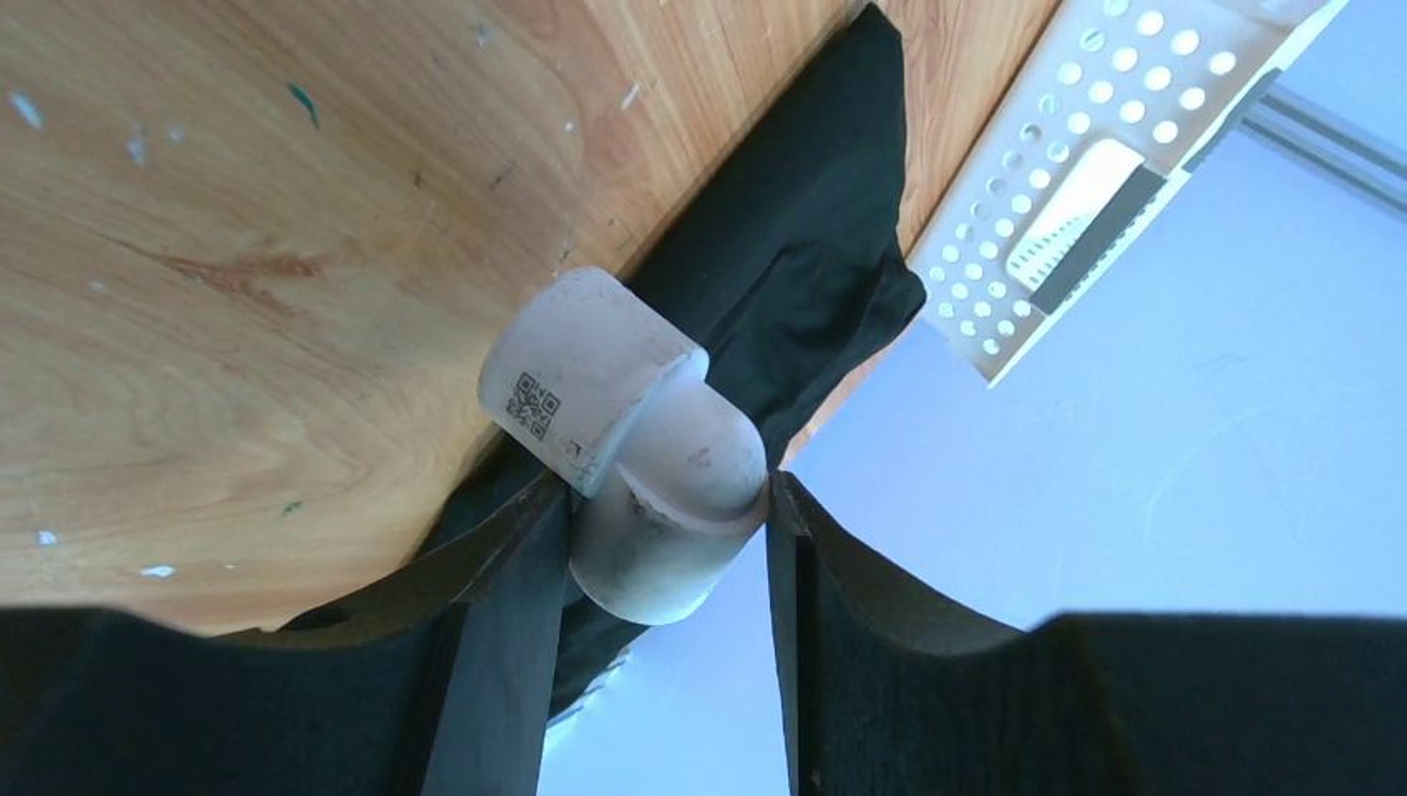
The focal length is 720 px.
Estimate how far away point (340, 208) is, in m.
0.114
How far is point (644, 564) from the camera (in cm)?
12.9
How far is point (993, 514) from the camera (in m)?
0.609
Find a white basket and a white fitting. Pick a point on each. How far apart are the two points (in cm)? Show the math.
White basket: pixel (1140, 73), depth: about 29.1 cm
White fitting: pixel (593, 390), depth: about 12.2 cm
Difference across the image: about 24.0 cm
Depth difference = 29.1 - 12.2 = 16.9 cm
Straight-line distance = sqrt(difference across the image^2 + depth difference^2) = sqrt(24.0^2 + 16.9^2) = 29.4 cm
